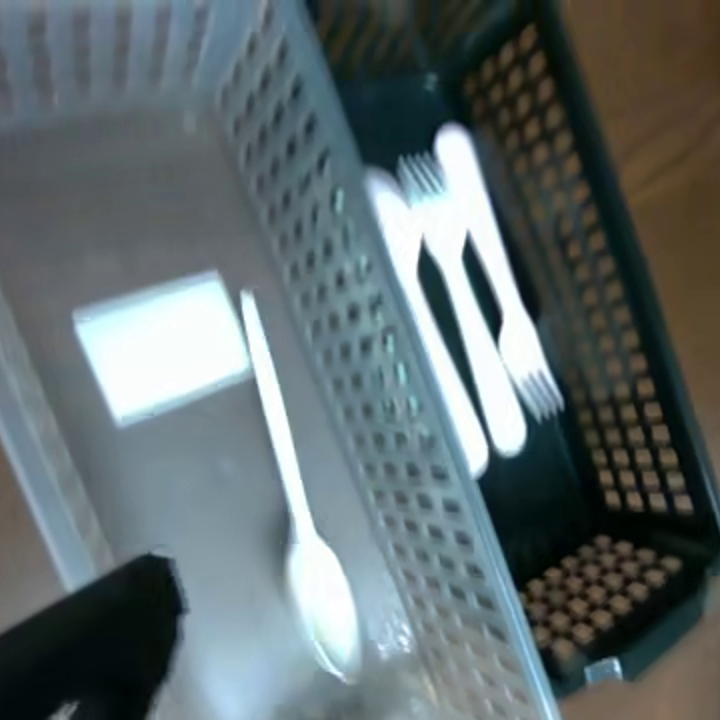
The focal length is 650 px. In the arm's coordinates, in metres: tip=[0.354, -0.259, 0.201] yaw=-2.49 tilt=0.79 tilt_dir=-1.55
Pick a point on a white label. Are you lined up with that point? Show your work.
White label: pixel (161, 343)
Going straight down, the gripper lands at: (194, 507)
Gap right in the image: about -0.018 m
Gap up in the image: about 0.068 m
Image right, in the arm's axes = (cos(yaw), sin(yaw)) = (cos(-2.49), sin(-2.49)) = (-0.795, -0.606)
Image up, in the arm's axes = (-sin(yaw), cos(yaw)) = (0.606, -0.795)
Move = gap right * image right + gap up * image up = -0.018 * (-0.795, -0.606) + 0.068 * (0.606, -0.795) = (0.056, -0.043) m
Target = tip + move = (0.354, -0.259) + (0.056, -0.043) = (0.410, -0.302) m
Length of the move = sqrt(0.056^2 + (-0.043)^2) = 0.071 m
Lined up (within 0.02 m)? 0.071 >= 0.02, so no
